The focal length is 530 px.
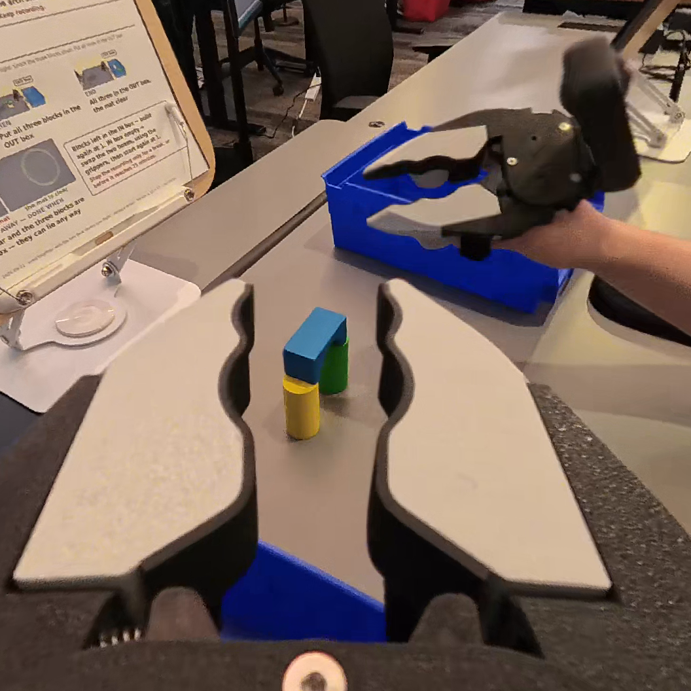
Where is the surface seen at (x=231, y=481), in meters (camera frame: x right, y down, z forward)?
(-0.016, 0.019, 0.075)

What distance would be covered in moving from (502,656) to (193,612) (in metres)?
0.033

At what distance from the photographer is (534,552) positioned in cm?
6.9

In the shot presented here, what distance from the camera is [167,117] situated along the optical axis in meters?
0.502

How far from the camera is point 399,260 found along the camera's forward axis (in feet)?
2.123

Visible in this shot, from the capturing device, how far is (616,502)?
3.00 inches

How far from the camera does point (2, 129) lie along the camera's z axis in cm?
38.2

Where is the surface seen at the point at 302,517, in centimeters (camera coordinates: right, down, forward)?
(-3.6, 13.2, 41.9)

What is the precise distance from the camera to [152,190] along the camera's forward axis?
49.1 cm

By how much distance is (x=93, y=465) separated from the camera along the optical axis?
0.075 metres

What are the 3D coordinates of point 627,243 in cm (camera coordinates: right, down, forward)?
(21.8, -8.2, 42.0)

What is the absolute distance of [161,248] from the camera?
27.22 inches

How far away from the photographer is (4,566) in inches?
2.46
